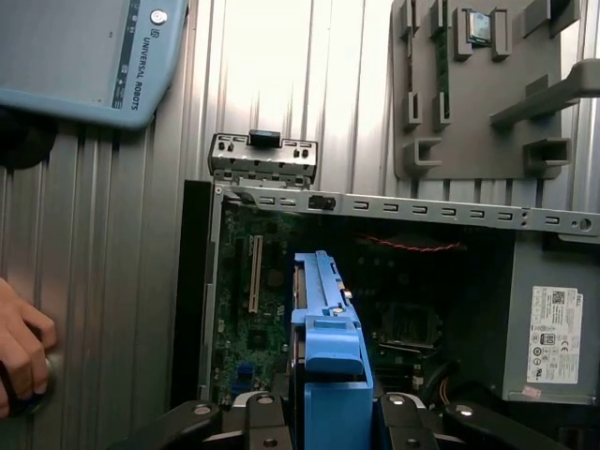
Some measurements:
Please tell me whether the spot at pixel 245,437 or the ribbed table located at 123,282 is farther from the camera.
ribbed table located at 123,282
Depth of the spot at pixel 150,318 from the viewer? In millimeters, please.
437
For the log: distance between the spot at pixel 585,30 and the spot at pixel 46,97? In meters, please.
0.637
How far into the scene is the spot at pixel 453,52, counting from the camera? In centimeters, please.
43.9
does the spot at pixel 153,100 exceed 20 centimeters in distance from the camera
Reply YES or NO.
YES
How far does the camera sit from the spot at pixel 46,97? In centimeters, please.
39.6
